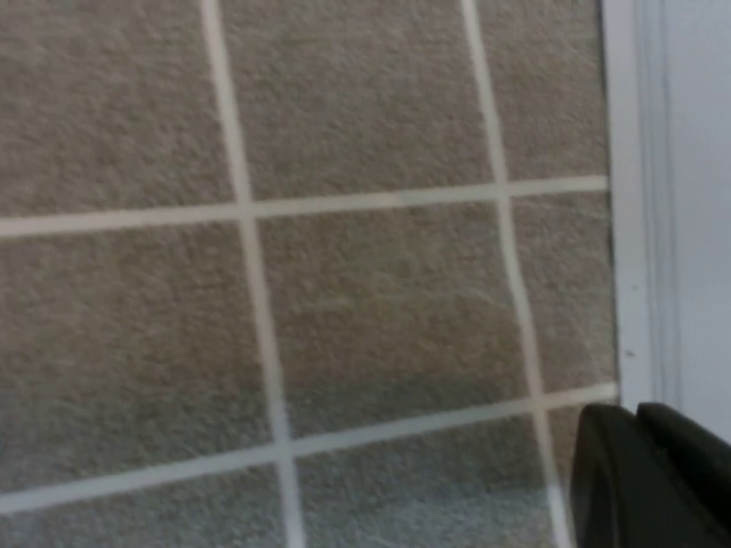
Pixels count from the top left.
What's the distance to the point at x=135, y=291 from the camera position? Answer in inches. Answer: Estimated at 4.9 in.
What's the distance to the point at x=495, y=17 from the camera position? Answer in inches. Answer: Estimated at 6.1 in.
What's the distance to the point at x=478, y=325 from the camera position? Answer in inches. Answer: Estimated at 5.7 in.
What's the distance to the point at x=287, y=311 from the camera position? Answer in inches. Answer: Estimated at 5.3 in.
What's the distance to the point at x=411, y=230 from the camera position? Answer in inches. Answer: Estimated at 5.6 in.
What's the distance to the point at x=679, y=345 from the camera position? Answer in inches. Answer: Estimated at 6.0 in.
